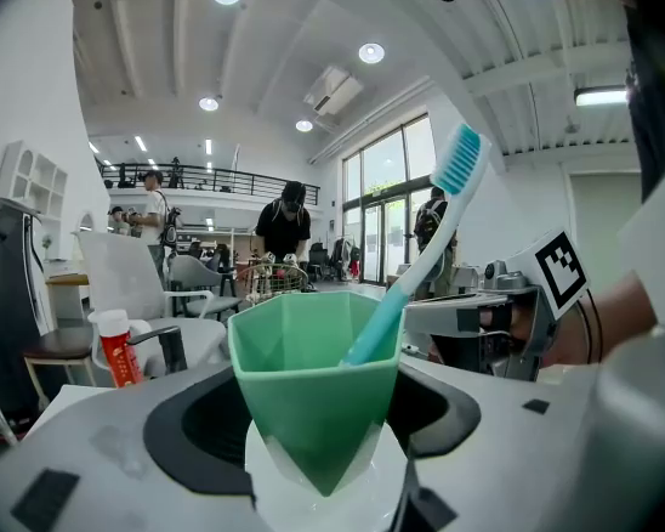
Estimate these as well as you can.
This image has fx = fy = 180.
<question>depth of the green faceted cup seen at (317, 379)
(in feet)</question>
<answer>Around 0.2 ft.</answer>
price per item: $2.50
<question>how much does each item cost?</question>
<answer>each item costs $2.50.</answer>
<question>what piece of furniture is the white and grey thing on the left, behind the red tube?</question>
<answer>chair</answer>
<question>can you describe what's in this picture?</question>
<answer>a close-up view from a gripper holding a green cup with a toothbrush in it, inside a bright, high-ceilinged room with chairs and several people in the background.</answer>
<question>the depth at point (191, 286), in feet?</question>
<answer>Around 3.9 ft.</answer>
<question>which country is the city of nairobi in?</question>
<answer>kenya</answer>
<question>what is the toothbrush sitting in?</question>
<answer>a green cup</answer>
